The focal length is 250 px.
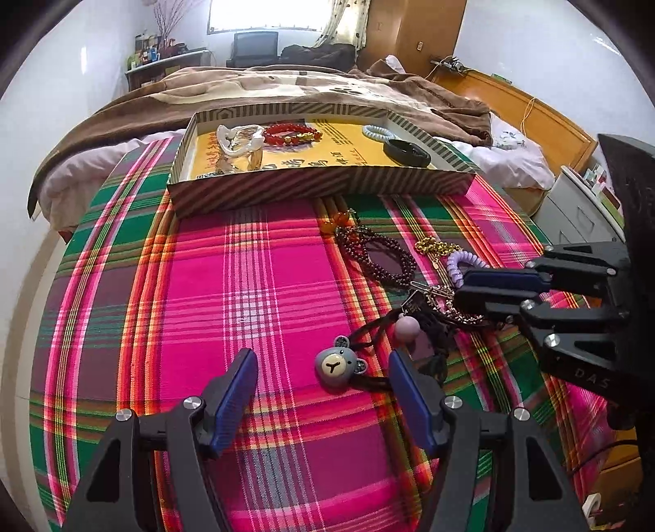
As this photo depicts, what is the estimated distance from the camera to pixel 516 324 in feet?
0.352

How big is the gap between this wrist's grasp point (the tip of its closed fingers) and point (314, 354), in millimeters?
6

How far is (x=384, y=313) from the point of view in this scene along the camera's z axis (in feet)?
0.505

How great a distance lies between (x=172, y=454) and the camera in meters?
0.049

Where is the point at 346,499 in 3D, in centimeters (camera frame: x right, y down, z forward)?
(1.0, 10.1, 8.7)

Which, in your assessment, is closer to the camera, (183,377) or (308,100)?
(183,377)

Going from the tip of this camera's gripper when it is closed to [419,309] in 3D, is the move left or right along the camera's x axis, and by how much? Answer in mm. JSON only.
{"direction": "right", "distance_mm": 62}

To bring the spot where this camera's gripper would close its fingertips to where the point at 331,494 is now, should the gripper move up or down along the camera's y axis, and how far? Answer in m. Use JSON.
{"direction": "down", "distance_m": 0.063}

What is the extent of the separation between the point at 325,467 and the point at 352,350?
65 millimetres

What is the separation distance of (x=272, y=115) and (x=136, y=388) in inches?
15.34

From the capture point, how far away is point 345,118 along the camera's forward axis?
1.176 feet

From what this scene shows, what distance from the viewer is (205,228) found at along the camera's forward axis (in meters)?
0.177

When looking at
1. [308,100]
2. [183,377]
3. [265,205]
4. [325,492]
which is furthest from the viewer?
[308,100]

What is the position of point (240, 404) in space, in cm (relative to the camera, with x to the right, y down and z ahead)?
(-3.4, 4.8, 9.1)

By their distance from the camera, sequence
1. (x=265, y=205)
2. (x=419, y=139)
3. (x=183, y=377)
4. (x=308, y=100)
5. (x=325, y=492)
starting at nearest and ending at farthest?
(x=325, y=492) < (x=183, y=377) < (x=265, y=205) < (x=419, y=139) < (x=308, y=100)

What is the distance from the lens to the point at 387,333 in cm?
14.5

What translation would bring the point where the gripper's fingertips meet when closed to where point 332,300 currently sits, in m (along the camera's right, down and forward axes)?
(0.005, -0.026, 0.023)

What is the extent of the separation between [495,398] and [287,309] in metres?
0.147

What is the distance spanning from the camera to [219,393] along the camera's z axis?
3.18 inches

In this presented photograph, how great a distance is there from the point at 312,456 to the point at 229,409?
0.051m

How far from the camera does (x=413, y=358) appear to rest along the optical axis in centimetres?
13.7

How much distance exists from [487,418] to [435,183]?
0.799ft

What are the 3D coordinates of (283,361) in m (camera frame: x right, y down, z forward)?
(-0.022, 0.039, 0.127)

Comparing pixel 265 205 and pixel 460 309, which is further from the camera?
pixel 265 205

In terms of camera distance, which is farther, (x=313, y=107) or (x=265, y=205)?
(x=313, y=107)

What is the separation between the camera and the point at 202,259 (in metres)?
0.159

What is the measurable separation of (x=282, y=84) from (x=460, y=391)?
43.48 inches
